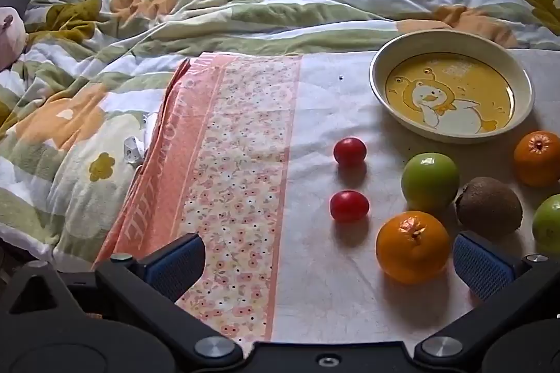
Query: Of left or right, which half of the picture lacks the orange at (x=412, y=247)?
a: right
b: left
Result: b
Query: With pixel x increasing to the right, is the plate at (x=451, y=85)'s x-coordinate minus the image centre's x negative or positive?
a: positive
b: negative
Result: a
